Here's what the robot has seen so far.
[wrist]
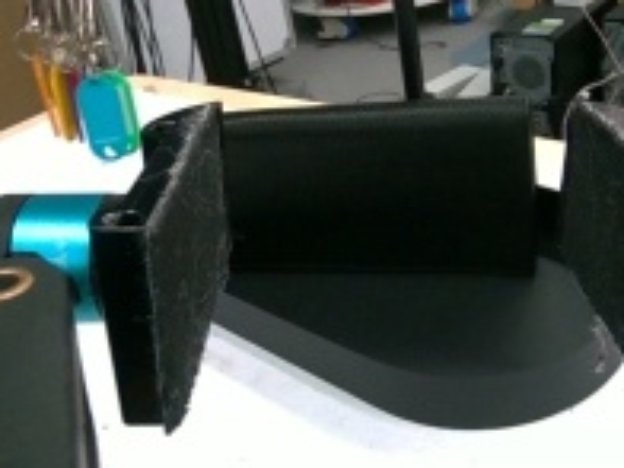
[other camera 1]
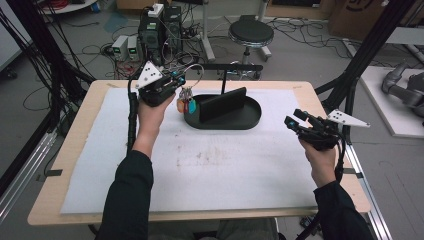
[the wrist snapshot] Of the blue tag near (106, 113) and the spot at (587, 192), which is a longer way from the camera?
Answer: the blue tag near (106, 113)
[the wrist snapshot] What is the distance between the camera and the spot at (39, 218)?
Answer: about 0.087 m
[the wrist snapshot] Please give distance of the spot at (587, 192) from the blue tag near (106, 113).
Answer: about 0.326 m
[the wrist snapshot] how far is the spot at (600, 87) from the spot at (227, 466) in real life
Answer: about 1.605 m
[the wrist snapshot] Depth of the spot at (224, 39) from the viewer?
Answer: about 1.554 m
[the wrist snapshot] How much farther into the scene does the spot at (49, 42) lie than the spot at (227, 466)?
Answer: about 0.071 m
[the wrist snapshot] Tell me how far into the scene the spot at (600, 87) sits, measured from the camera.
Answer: about 1.645 m
